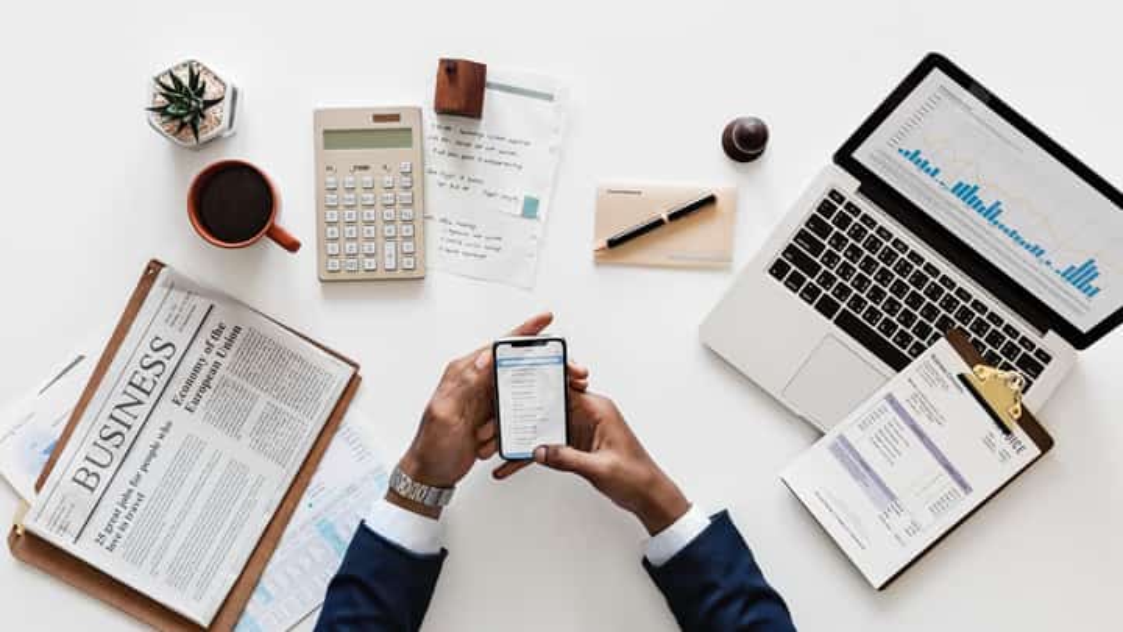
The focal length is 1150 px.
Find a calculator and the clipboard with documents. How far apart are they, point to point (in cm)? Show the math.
Calculator: at (368, 194), depth ≈ 114.9 cm
Clipboard with documents: at (917, 459), depth ≈ 112.4 cm
Difference in the image plane ≈ 60.1 cm
Depth difference = 114.9 - 112.4 = 2.5 cm
Distance = √(difference in the image plane² + depth difference²) = √(60.1² + 2.5²) = 60.2 cm
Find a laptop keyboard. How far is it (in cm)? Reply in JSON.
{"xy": [891, 292], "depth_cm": 111.8}
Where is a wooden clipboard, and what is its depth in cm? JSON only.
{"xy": [1022, 423], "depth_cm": 110.3}
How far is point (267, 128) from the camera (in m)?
1.157
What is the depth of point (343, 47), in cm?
115.7
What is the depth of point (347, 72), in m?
1.158
